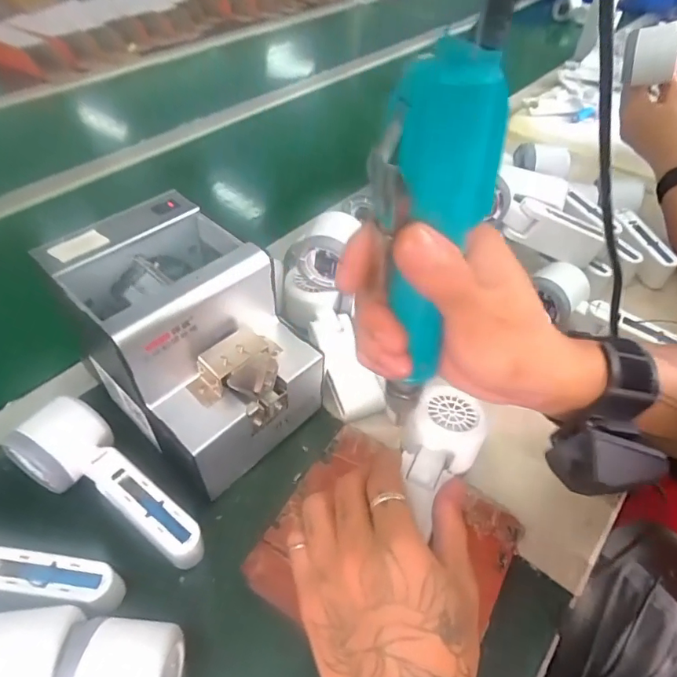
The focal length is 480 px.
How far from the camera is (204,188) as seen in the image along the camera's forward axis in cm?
89.9

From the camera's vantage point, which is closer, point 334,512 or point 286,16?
point 334,512

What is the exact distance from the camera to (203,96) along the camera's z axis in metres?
1.28

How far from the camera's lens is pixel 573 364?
25.3 centimetres

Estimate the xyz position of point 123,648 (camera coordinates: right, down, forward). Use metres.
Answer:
(-0.123, 0.177, 0.272)

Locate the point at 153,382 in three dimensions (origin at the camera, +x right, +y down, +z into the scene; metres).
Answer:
(-0.136, 0.032, 0.349)

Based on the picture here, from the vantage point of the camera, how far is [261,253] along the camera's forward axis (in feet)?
1.13

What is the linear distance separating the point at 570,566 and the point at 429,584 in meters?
0.16

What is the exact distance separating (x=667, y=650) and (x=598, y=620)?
57mm

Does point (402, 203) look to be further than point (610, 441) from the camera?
No

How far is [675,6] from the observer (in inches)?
52.56

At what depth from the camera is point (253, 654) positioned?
0.32m

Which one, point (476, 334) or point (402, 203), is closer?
point (402, 203)

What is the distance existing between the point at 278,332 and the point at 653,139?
534mm

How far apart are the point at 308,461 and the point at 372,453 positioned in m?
0.07

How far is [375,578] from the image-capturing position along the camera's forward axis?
0.791ft

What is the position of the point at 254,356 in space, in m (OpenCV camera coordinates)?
(-0.059, 0.013, 0.337)

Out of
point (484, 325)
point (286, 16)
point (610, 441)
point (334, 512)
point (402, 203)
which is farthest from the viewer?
point (286, 16)

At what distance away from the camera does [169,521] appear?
0.32 meters

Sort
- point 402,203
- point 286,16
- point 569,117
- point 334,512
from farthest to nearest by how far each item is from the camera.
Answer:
point 286,16 > point 569,117 > point 334,512 > point 402,203

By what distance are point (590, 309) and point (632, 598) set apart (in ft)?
0.93

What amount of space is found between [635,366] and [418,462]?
14.9cm

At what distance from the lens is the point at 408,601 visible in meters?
0.23
